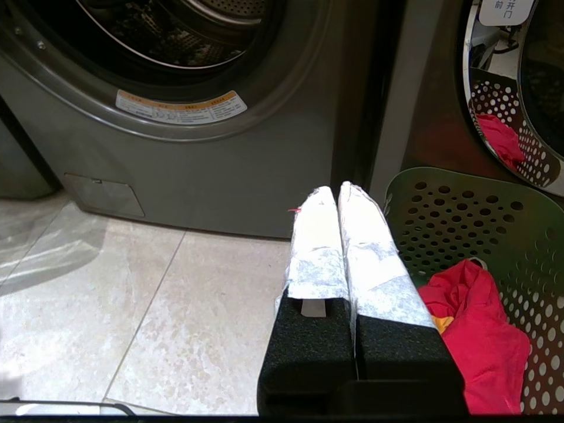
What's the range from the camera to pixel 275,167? It's roughly 74.8 centimetres from the lens.
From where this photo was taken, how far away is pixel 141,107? Somewhere near 72.9 centimetres.
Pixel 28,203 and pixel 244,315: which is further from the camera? I think pixel 28,203.
